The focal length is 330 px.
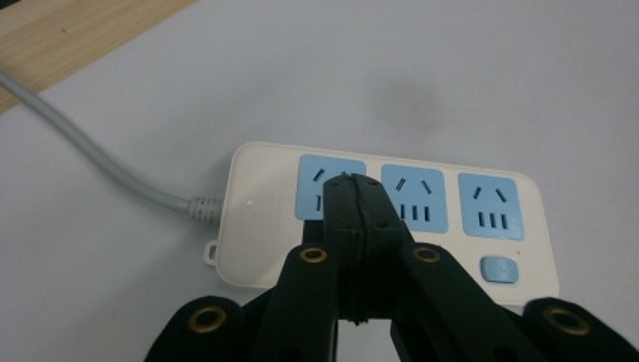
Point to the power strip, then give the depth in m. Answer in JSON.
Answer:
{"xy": [427, 199], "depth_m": 0.166}

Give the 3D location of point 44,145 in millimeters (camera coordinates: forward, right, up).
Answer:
(178, -151, 20)

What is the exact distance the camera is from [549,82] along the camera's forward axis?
250mm

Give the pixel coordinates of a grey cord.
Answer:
(97,156)

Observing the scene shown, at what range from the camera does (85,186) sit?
0.570 ft

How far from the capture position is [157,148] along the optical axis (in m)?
0.19

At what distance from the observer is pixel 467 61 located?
0.24 metres

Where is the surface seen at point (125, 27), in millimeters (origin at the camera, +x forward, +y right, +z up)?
(235, -141, 111)

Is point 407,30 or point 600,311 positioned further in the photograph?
point 407,30

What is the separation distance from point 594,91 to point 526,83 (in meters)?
0.06

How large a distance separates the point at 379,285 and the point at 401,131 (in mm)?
151

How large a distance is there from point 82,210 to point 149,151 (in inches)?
1.78

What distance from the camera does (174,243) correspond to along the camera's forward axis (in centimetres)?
17.0

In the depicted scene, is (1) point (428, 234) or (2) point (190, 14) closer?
(1) point (428, 234)

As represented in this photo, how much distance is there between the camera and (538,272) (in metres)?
0.16

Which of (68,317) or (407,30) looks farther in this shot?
(407,30)

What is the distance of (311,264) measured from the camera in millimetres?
70

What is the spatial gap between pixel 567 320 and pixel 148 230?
6.90 inches

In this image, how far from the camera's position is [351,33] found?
0.24m
